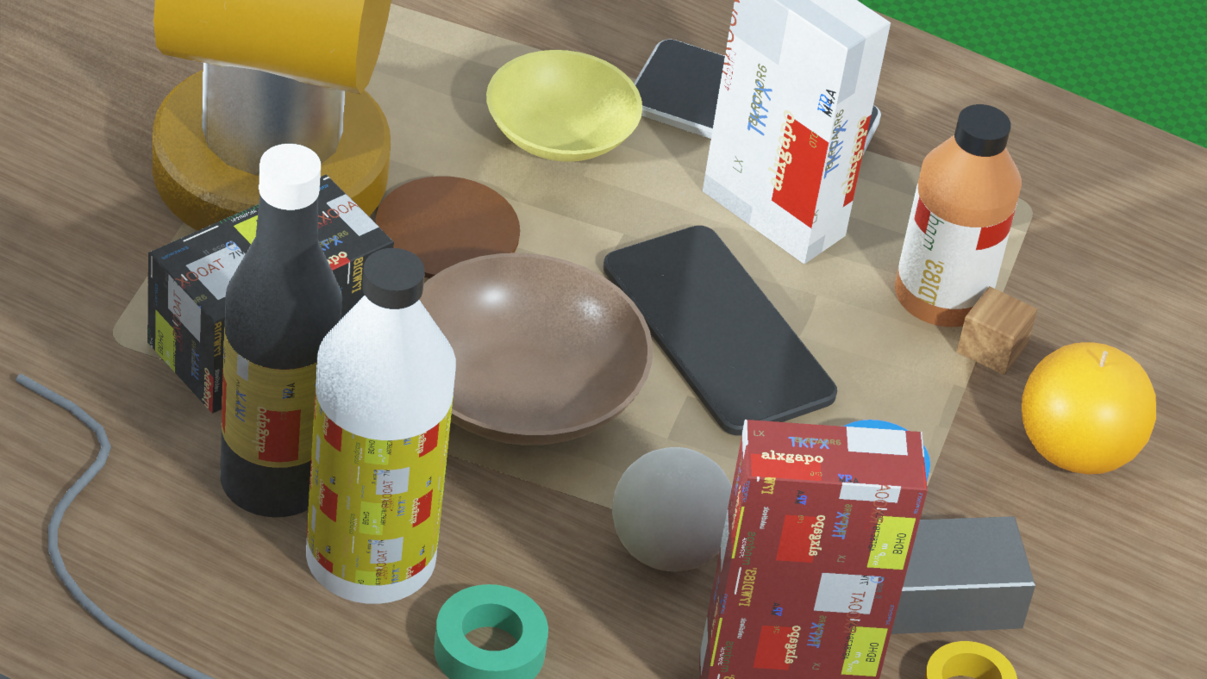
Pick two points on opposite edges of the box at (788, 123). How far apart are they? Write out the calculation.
Physical span ≈ 9.1 cm
Edge pixels: (717, 108), (864, 139)
Span in the image = √((864 - 717)² + (139 - 108)²) = 150 px
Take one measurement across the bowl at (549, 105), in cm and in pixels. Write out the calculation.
Physical span ≈ 9.3 cm
Edge pixels: (488, 105), (641, 105)
Span in the image = 641 - 488 = 153 px
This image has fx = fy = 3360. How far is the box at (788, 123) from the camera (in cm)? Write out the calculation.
Depth = focal length · physical span / span in the image = 3360 · 9.1 / 150 = 203.8 cm
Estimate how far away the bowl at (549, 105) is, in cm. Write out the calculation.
Depth = focal length · physical span / span in the image = 3360 · 9.3 / 153 = 204.2 cm
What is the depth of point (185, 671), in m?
1.723
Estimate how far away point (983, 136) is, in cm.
188.1
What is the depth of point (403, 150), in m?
2.024
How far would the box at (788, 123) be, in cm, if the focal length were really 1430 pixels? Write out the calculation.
Depth = focal length · physical span / span in the image = 1430 · 9.1 / 150 = 86.8 cm
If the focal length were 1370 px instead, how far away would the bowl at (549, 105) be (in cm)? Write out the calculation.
Depth = focal length · physical span / span in the image = 1370 · 9.3 / 153 = 83.3 cm
